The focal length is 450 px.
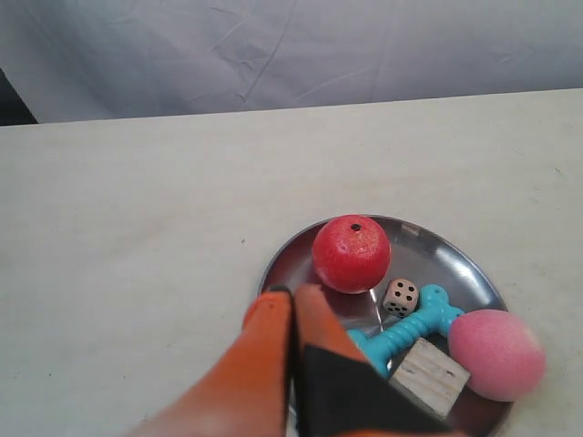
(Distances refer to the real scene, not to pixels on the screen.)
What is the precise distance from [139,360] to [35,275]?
153 mm

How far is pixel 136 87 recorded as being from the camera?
799 mm

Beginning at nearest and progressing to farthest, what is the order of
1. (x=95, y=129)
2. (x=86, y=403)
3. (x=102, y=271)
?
1. (x=86, y=403)
2. (x=102, y=271)
3. (x=95, y=129)

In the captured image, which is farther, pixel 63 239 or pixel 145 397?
pixel 63 239

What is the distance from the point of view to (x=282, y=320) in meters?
0.094

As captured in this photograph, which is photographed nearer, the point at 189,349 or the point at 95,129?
the point at 189,349

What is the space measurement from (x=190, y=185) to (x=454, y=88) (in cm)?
61.6

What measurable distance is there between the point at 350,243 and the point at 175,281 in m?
0.193

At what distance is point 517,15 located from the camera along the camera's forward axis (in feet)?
2.689

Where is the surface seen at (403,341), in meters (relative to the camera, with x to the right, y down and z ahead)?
(0.108, 0.138, 0.432)

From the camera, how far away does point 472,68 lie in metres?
0.895

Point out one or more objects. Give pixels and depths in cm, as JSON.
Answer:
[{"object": "red ball", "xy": [352, 253], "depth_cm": 44.3}, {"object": "plate", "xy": [455, 255], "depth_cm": 51.6}]

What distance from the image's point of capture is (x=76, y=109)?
832mm

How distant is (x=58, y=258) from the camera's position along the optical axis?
49.2cm

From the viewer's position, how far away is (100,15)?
69.7 centimetres

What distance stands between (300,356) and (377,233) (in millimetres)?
374

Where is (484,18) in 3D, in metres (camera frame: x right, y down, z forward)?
(0.349, -0.323, 0.815)

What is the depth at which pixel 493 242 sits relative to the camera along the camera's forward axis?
1.842 feet
